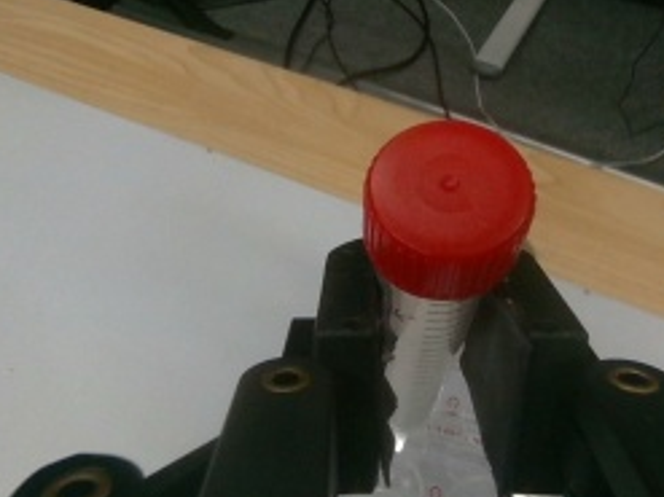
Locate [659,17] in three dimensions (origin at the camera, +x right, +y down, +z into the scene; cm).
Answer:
(83.2, -58.7, 143.2)

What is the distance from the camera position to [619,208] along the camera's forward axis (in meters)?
0.31

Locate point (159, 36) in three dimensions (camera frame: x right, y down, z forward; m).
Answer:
(-0.117, -0.145, 0.409)

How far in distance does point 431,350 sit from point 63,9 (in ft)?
1.44

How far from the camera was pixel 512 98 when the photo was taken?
1.26 m

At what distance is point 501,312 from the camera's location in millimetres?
79

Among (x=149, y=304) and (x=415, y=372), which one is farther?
(x=149, y=304)

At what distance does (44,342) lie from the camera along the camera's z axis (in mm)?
250

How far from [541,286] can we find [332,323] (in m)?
0.03

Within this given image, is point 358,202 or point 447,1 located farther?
point 447,1

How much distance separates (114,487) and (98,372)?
198 mm

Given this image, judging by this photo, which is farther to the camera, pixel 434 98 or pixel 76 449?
pixel 434 98

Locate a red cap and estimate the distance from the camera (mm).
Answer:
(444, 213), 66 mm

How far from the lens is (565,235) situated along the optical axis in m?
0.30

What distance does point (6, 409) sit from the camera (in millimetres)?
233

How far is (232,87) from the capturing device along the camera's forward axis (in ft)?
1.23

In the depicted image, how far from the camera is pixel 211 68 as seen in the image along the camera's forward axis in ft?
1.27

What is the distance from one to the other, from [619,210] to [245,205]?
0.20 m
